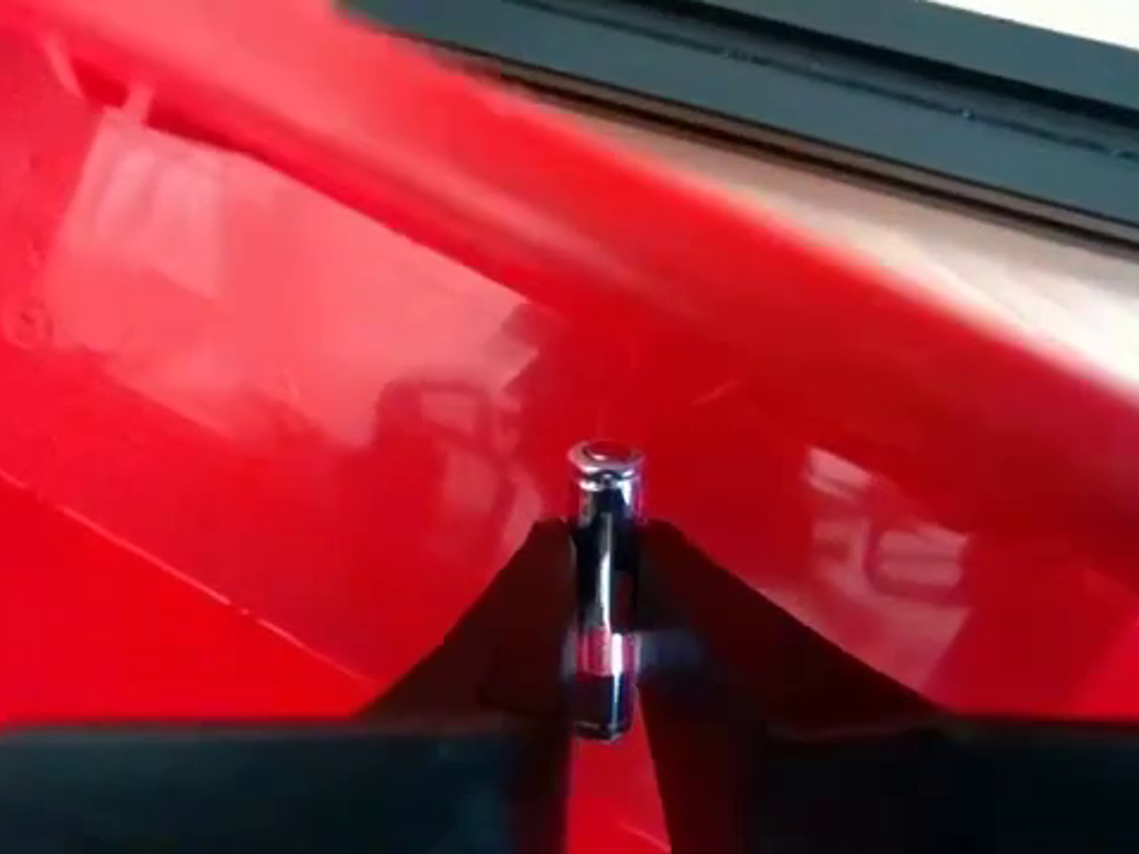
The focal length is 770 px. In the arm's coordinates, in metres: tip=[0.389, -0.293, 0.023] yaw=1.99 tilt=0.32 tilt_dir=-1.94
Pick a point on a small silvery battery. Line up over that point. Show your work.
Small silvery battery: at (601, 582)
Spot straight below the gripper: (627, 522)
Error right in the image ≈ 0.000 m
Error up in the image ≈ 0.000 m
Image right, in the arm's axes = (cos(yaw), sin(yaw)) = (cos(1.99), sin(1.99)) = (-0.407, 0.913)
Image up, in the arm's axes = (-sin(yaw), cos(yaw)) = (-0.913, -0.407)
Move = error right * image right + error up * image up = 0.000 * (-0.407, 0.913) + 0.000 * (-0.913, -0.407) = (0.000, 0.000) m
Goal = tip + move = (0.389, -0.293) + (0.000, 0.000) = (0.389, -0.293) m
Length of the move = sqrt(0.000^2 + 0.000^2) = 0.000 m
Lined up before the move (within 0.02 m)? 0.000 < 0.02, so yes
